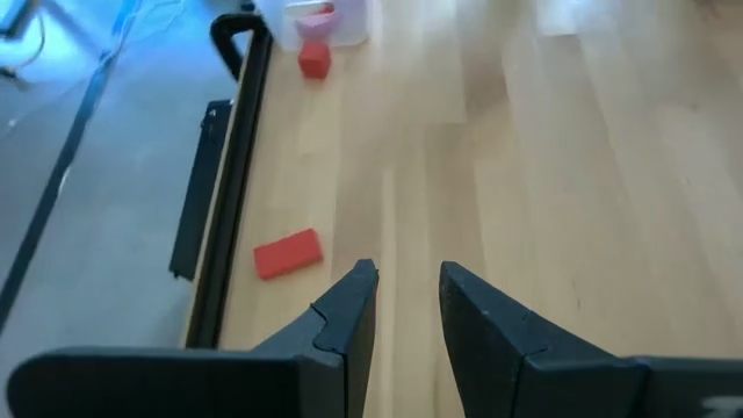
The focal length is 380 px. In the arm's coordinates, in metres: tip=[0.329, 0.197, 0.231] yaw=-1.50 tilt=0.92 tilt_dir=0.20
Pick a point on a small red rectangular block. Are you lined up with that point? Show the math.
Small red rectangular block: at (293, 253)
Where the gripper would land if it went straight down: (435, 387)
Offset right in the picture ≈ -0.122 m
Offset up in the picture ≈ 0.113 m
Picture right, in the arm's axes = (cos(yaw), sin(yaw)) = (cos(-1.50), sin(-1.50)) = (0.071, -0.997)
Picture up, in the arm's axes = (-sin(yaw), cos(yaw)) = (0.997, 0.071)
Move = offset right · picture right + offset up · picture up = -0.122 · (0.071, -0.997) + 0.113 · (0.997, 0.071) = (0.104, 0.130) m
Goal = tip + move = (0.329, 0.197) + (0.104, 0.130) = (0.433, 0.327) m
Distance to move = √(0.104² + 0.130²) = 0.166 m
Lined up (within 0.02 m)? 0.166 ≥ 0.02, so no
